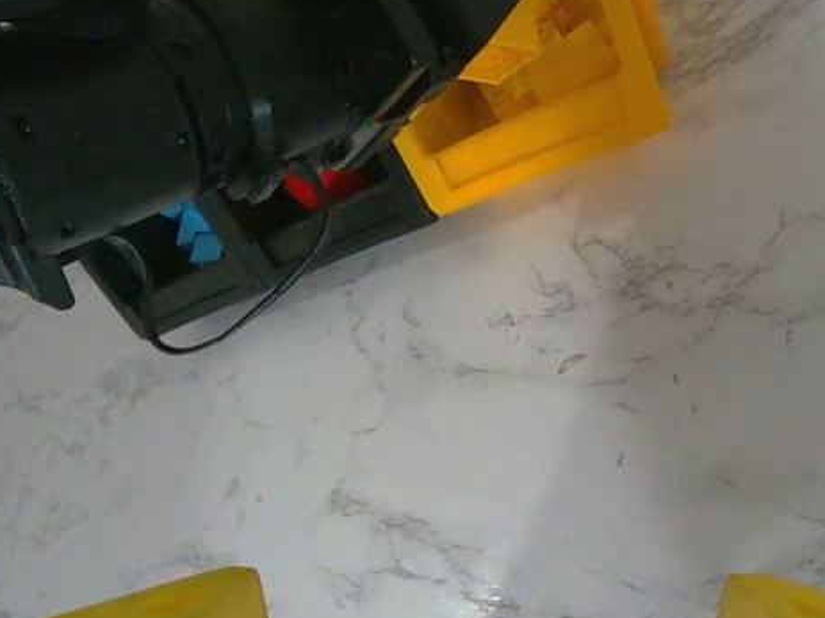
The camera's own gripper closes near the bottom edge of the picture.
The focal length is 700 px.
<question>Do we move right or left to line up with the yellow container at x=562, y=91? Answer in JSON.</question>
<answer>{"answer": "right"}</answer>
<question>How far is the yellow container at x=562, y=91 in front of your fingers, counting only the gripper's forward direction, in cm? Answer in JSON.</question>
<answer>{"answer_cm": 26.4}</answer>
